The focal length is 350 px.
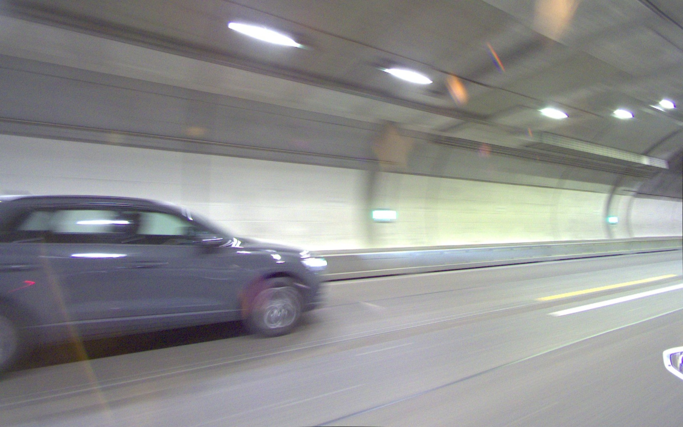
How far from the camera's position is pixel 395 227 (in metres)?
14.6

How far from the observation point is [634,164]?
22.2 metres

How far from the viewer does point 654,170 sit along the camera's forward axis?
80.6 ft

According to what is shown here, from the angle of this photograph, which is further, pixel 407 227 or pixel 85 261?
pixel 407 227

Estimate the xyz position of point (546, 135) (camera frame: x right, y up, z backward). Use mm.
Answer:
(9702, 3738, -16811)

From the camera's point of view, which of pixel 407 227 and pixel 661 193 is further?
pixel 661 193

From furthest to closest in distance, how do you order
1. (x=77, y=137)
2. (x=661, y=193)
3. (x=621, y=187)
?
1. (x=661, y=193)
2. (x=621, y=187)
3. (x=77, y=137)

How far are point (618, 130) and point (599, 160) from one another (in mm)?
2160

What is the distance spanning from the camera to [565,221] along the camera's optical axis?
21.4 meters

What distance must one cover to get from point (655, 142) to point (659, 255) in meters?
11.4

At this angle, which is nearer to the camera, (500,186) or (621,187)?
(500,186)

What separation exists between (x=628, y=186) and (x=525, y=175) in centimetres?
1183

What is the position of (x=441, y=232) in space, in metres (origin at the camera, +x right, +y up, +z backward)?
(4.44, -0.70, -15.95)

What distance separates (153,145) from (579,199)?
23.6m

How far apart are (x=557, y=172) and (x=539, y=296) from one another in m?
16.2

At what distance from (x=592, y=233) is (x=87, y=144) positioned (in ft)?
88.3

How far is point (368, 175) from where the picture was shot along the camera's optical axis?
1372cm

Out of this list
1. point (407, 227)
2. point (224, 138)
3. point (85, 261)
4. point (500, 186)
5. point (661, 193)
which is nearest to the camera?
point (85, 261)

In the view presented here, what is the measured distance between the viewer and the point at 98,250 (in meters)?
3.47

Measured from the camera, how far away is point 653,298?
6.70 metres

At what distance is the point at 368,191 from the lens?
45.4 ft

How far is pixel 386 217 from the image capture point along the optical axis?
14400 mm

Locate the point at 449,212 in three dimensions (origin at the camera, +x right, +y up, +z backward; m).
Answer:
(4.94, 0.18, -16.37)
